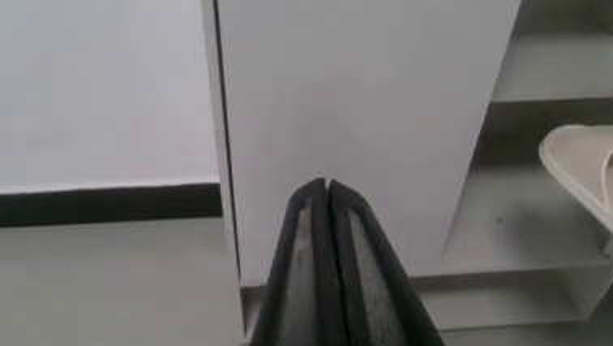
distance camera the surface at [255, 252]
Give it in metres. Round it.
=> about 0.56 metres
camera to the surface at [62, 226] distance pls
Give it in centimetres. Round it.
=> about 81 centimetres
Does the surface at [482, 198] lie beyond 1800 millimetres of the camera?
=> nope
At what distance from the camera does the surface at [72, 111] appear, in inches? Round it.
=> about 28 inches
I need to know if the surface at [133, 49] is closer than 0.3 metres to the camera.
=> nope
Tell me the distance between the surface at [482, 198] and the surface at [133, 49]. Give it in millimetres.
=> about 495 millimetres
